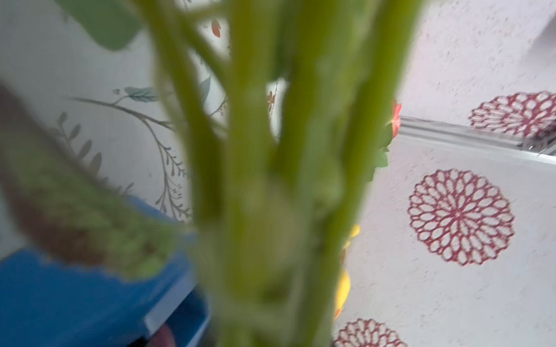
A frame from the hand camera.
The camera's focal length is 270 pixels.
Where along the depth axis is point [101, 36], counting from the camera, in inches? 3.5
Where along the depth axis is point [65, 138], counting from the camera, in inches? 3.4
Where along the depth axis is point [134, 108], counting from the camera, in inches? 4.2
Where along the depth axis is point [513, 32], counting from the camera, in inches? 15.7
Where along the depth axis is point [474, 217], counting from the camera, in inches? 25.4
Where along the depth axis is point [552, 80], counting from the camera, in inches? 18.0
